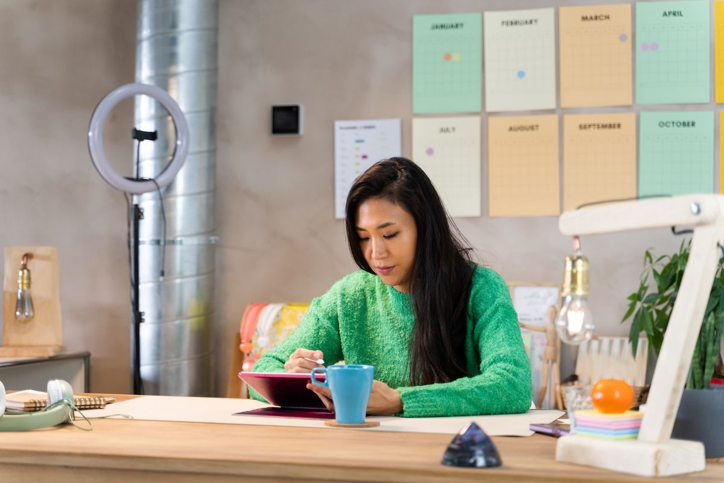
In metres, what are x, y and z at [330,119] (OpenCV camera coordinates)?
(-0.13, -0.49, 3.23)

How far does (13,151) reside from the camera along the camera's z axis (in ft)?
10.8

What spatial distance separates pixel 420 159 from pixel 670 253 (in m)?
0.99

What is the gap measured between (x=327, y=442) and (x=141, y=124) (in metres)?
2.10

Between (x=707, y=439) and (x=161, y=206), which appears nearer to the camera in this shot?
(x=707, y=439)

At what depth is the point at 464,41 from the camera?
3.13 metres

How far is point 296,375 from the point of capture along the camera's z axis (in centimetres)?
146

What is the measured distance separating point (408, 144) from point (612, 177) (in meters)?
0.78

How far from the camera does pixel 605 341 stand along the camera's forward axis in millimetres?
2941

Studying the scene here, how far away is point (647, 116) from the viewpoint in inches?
118

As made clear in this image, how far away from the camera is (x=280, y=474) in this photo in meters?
1.01

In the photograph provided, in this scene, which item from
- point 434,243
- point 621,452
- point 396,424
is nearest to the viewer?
point 621,452

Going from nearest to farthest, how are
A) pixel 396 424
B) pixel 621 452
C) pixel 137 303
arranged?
pixel 621 452, pixel 396 424, pixel 137 303

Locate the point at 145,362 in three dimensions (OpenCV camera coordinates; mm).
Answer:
(-785, 439, 2943)

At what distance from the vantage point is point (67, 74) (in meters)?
3.34

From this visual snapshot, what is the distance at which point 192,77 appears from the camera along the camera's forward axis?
301 cm

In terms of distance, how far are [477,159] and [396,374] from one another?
1429mm

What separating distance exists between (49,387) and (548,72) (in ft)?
7.42

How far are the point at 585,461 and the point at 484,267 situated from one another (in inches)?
37.1

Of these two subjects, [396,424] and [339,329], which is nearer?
[396,424]

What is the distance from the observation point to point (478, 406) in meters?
1.52

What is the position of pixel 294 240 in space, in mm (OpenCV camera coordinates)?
(-271, -4, 3242)
